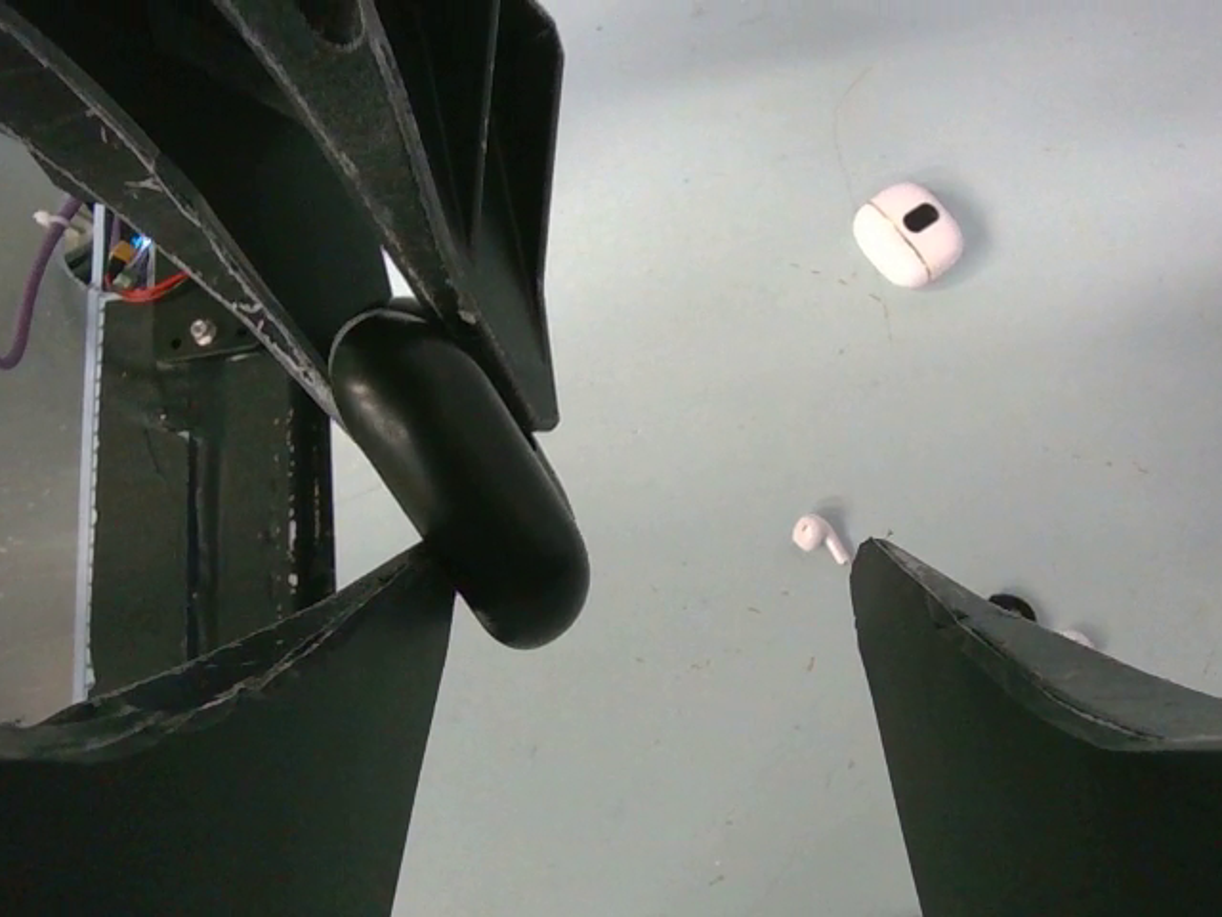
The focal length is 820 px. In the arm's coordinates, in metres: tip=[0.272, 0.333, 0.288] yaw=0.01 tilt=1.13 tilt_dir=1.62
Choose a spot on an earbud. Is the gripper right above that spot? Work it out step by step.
Earbud: at (814, 533)
Going straight down, the gripper lands at: (703, 628)
Error right in the image ≈ 0.056 m
Error up in the image ≈ 0.044 m
Image right, in the arm's axes = (cos(yaw), sin(yaw)) = (cos(0.01), sin(0.01)) = (1.000, 0.010)
Image up, in the arm's axes = (-sin(yaw), cos(yaw)) = (-0.010, 1.000)
Move = error right × image right + error up × image up = 0.056 × (1.000, 0.010) + 0.044 × (-0.010, 1.000) = (0.056, 0.045) m
Target = tip + move = (0.272, 0.333) + (0.056, 0.045) = (0.328, 0.378) m
Length of the move = √(0.056² + 0.045²) = 0.072 m
Lined up (within 0.02 m)? 0.072 ≥ 0.02, so no
